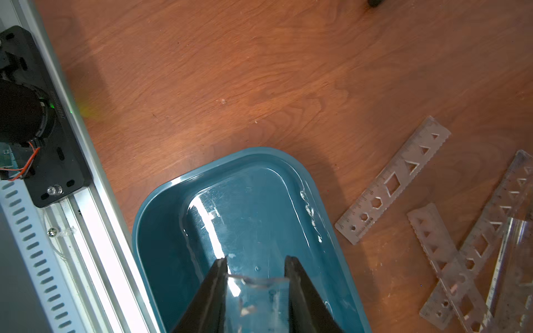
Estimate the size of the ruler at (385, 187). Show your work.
True size ~ 16.1 cm
Edges: (344, 235), (440, 124)
Size in the image = sqrt((440 - 344)**2 + (235 - 124)**2) = 147 px
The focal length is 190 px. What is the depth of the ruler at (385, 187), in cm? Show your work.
Depth = focal length * true size / size in the image = 190 * 16.1 / 147 = 20.8 cm
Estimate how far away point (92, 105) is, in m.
0.225
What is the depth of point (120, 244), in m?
0.227
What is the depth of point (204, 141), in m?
0.220
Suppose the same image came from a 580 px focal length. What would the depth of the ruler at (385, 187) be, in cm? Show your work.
Depth = focal length * true size / size in the image = 580 * 16.1 / 147 = 63.5 cm
